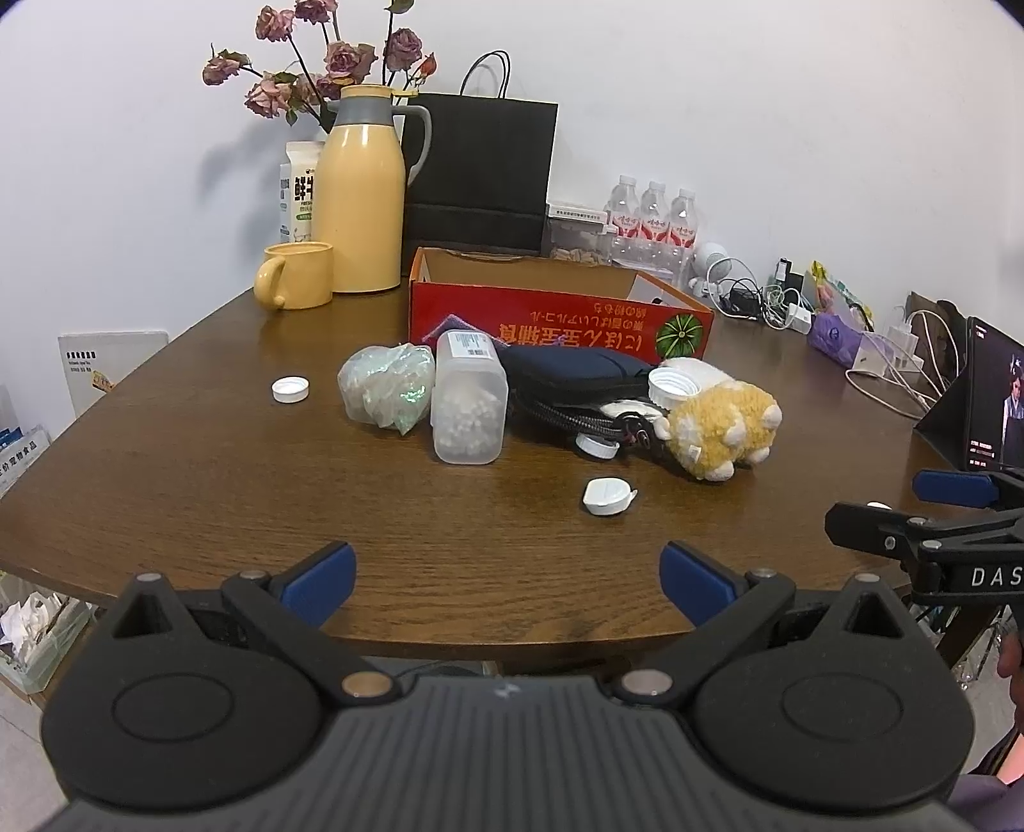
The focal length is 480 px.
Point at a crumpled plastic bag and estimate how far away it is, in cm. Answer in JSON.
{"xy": [384, 388], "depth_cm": 29.5}
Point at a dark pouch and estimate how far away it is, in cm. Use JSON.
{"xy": [576, 378], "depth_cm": 29.4}
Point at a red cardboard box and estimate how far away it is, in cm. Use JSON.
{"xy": [557, 317], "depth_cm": 46.1}
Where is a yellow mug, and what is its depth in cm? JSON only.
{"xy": [298, 276], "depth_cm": 54.1}
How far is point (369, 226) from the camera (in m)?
0.604
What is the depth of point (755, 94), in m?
0.724
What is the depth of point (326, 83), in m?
0.534
